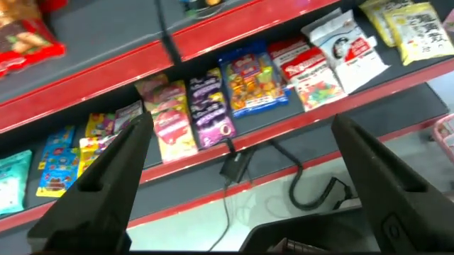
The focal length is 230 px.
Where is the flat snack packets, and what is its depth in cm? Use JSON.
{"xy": [213, 113], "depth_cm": 71.3}
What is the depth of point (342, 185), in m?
1.041
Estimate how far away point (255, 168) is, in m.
1.053
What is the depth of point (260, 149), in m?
1.068
